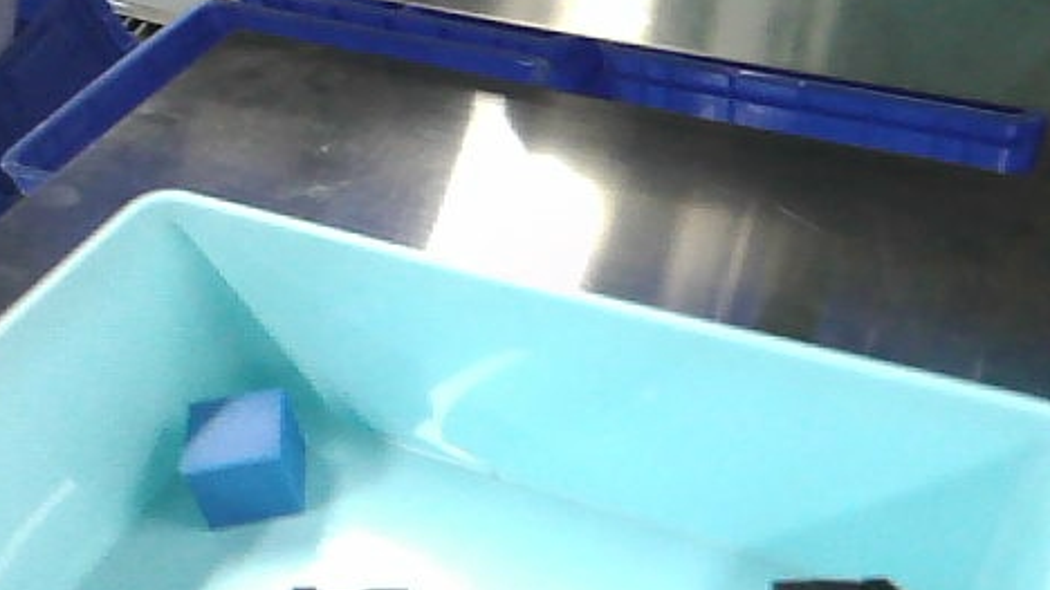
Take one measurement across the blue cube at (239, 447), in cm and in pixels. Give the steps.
True size ≈ 4.6 cm
Edges: (230, 398), (254, 522)
Size in pixels = √((254 - 230)² + (522 - 398)²) = 126 px
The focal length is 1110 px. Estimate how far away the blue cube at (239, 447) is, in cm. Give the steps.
Depth = focal length × true size / size in pixels = 1110 × 4.6 / 126 = 40.5 cm
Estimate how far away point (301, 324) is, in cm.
40.9
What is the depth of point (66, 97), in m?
1.520
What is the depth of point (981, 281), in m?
0.490
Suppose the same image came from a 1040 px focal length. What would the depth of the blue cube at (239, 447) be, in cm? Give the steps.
Depth = focal length × true size / size in pixels = 1040 × 4.6 / 126 = 38.0 cm
